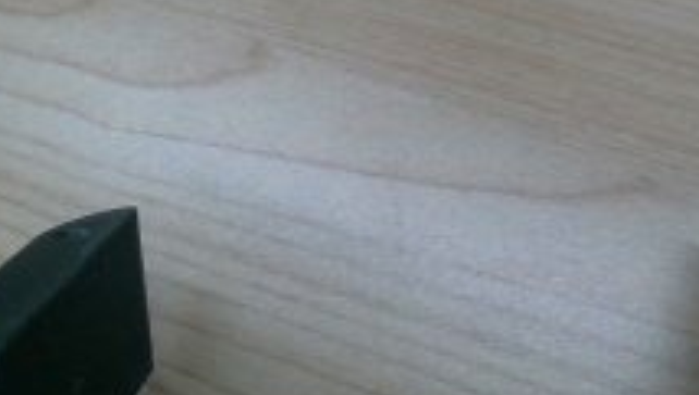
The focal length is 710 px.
Measured from the camera, point [697, 44] is 4.4 inches away.
In this image, the depth of point [184, 168] is roughly 4.5 inches.
Of point [269, 76] and point [70, 285], the camera is farther from point [269, 76].
